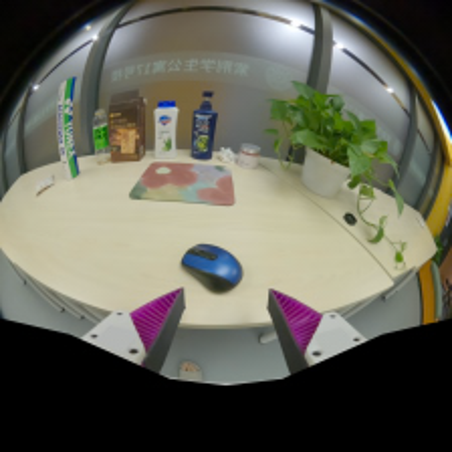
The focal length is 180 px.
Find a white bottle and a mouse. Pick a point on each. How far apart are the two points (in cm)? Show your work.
White bottle: pixel (166, 116), depth ≈ 44.3 cm
Mouse: pixel (214, 267), depth ≈ 23.3 cm
Difference in the image plane ≈ 42.6 cm
Depth difference = 44.3 - 23.3 = 21.0 cm
Straight-line distance = √(difference in the image plane² + depth difference²) = √(42.6² + 21.0²) = 47.5 cm
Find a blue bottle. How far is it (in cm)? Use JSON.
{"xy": [204, 120], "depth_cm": 46.6}
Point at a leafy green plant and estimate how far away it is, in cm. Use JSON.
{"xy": [313, 120], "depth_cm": 38.9}
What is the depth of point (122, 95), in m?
0.351
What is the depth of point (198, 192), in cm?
41.3
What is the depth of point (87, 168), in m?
0.470
